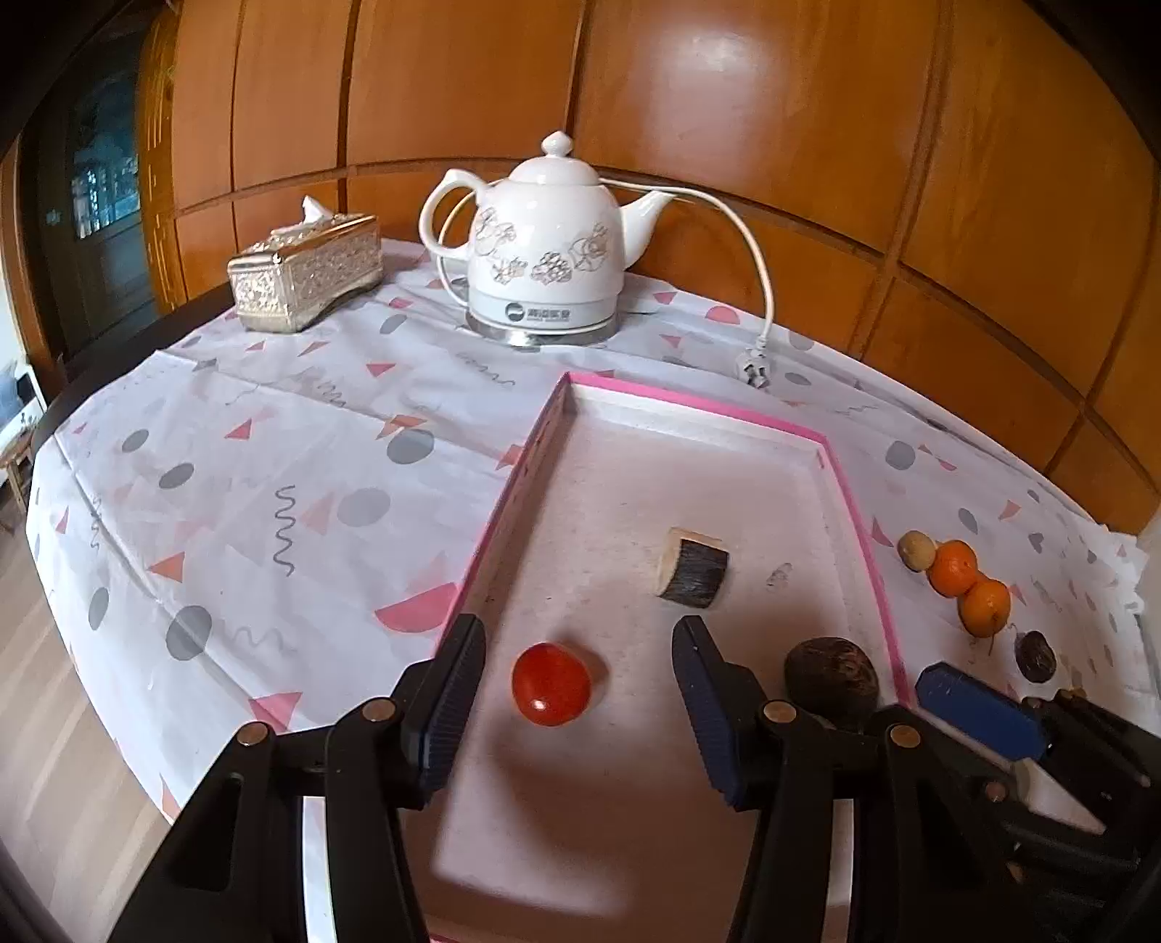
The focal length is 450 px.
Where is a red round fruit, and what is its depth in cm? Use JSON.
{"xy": [550, 679], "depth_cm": 14.3}
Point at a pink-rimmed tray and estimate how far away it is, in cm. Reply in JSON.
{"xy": [594, 826], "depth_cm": 12.6}
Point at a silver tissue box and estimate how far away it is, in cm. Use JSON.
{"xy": [308, 266], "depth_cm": 36.0}
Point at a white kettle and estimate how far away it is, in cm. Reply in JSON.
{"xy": [550, 246], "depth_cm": 31.8}
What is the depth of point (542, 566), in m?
0.206
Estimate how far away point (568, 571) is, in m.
0.205
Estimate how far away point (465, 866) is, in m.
0.110
